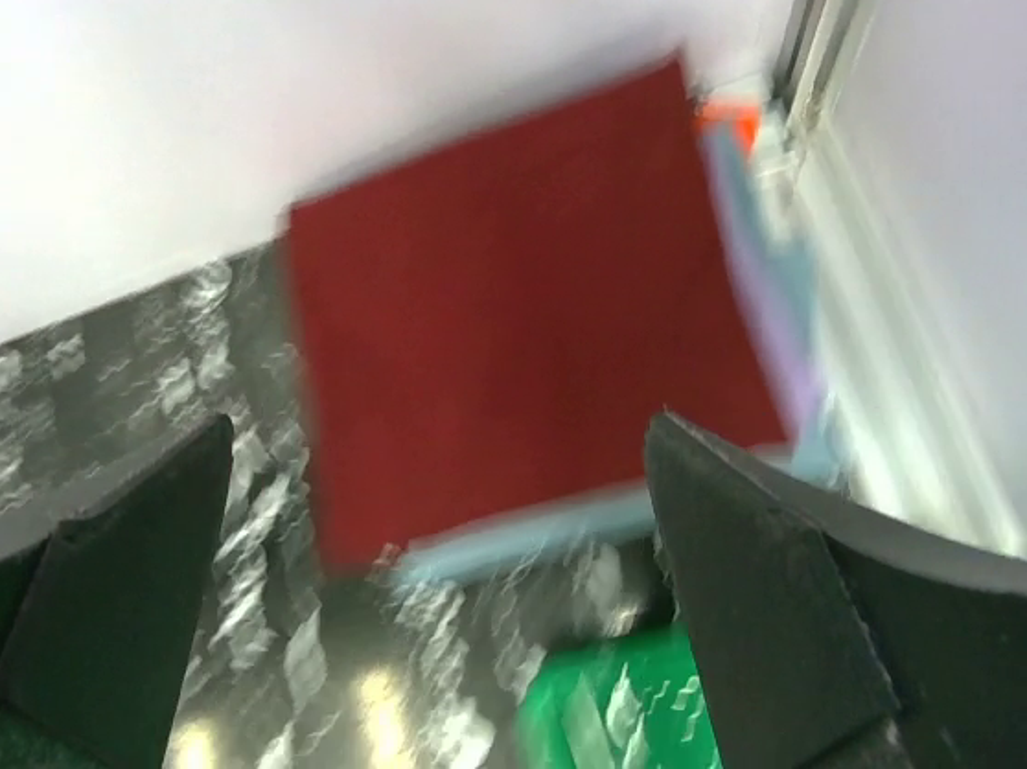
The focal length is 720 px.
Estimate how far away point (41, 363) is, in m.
0.583
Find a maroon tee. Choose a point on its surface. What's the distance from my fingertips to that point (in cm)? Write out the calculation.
Where the fingertips would meet: pixel (436, 429), depth ≈ 14.9 cm
Maroon tee: pixel (521, 311), depth ≈ 40.3 cm
Forward = object depth - fingertip depth = 40.3 - 14.9 = 25.4 cm
Right of the fingertips ≈ 4.4 cm
Down from the fingertips ≈ -3.3 cm
Total distance = √(forward² + right² + down²) = √(25.4² + 4.4² + (-3.3)²) = 26.0 cm
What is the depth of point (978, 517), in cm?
38.2
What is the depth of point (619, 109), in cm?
40.9
